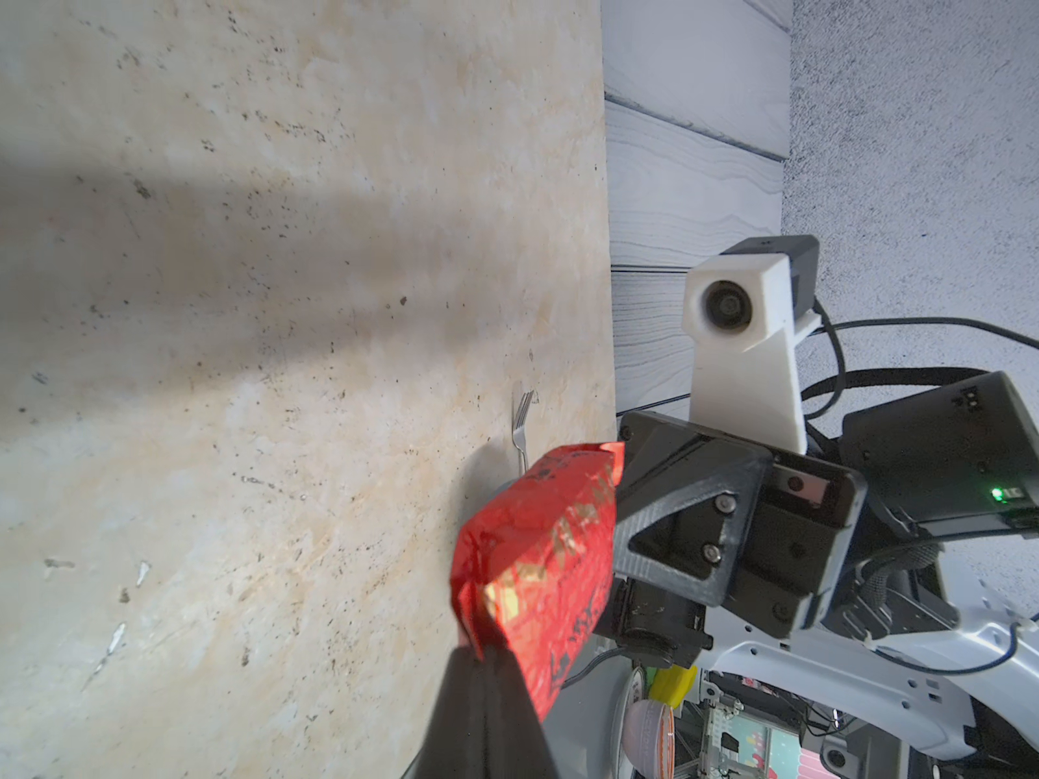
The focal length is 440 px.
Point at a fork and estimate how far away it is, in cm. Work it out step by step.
Location: (526, 401)
Opposite edges: (518, 462), (525, 393)
Apparent size = sqrt((525 - 518)**2 + (462 - 393)**2) = 69 px
Actual size ~ 6.2 cm
Depth = focal length * actual size / apparent size = 440 * 6.2 / 69 = 39.5 cm
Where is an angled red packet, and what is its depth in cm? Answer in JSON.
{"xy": [534, 550], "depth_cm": 10.8}
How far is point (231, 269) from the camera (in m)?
0.182
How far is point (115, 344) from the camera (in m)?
0.150
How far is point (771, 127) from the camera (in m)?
0.529
